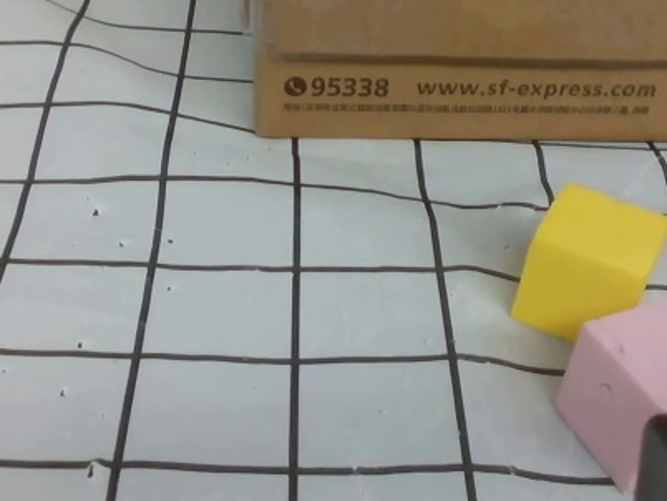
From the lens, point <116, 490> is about 27.0 centimetres away.
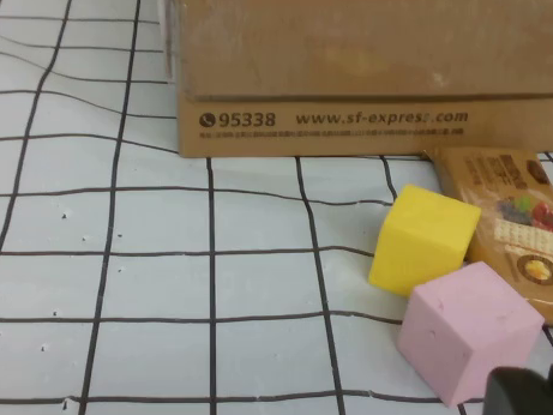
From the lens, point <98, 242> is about 33.3 centimetres away.
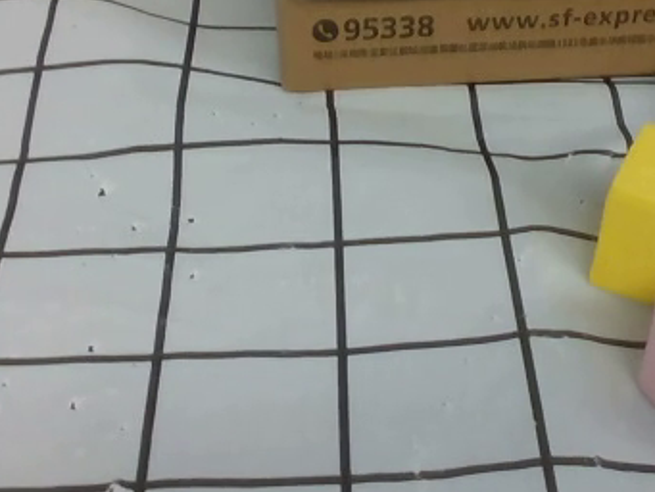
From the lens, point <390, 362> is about 30.3 centimetres away.
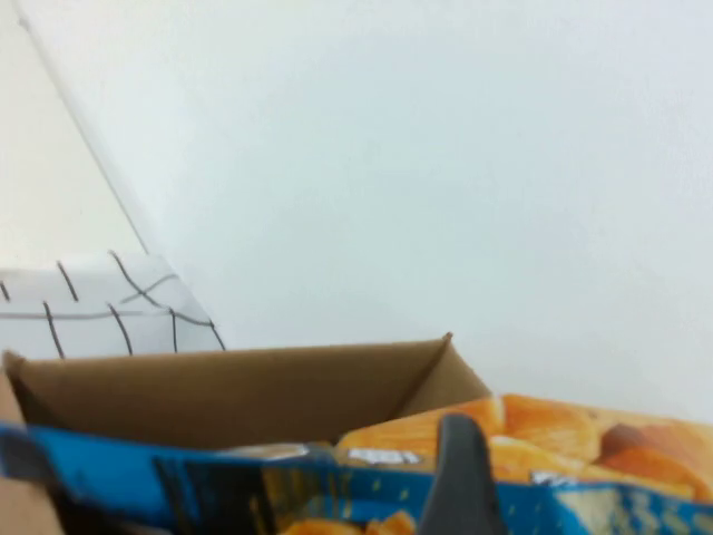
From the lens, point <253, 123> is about 45.1 centimetres away.
